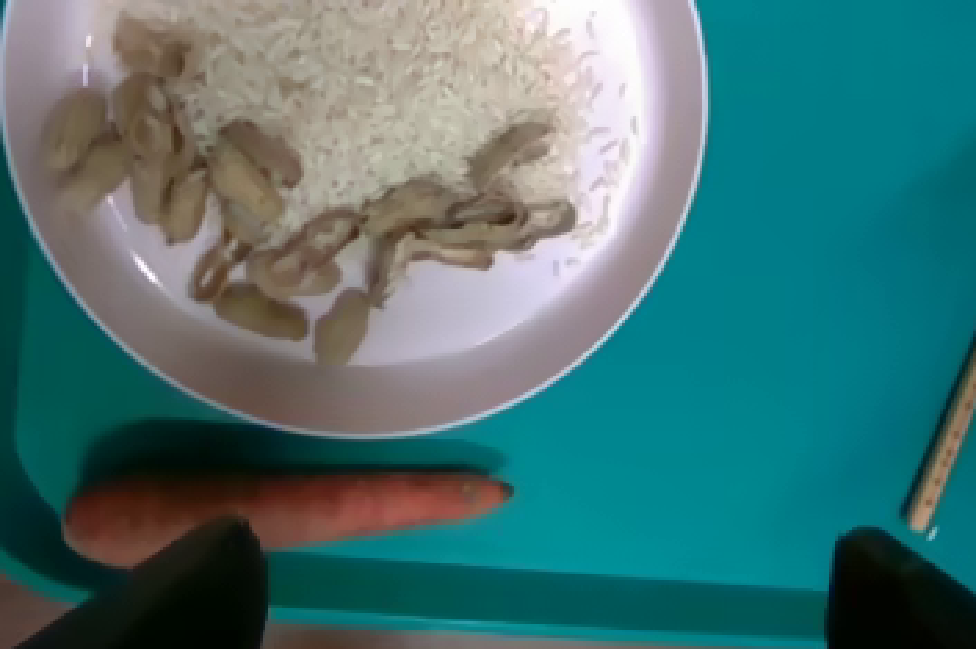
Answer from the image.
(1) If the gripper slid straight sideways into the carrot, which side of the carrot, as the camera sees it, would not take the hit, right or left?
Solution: left
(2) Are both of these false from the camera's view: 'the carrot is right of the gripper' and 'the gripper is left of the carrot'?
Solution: yes
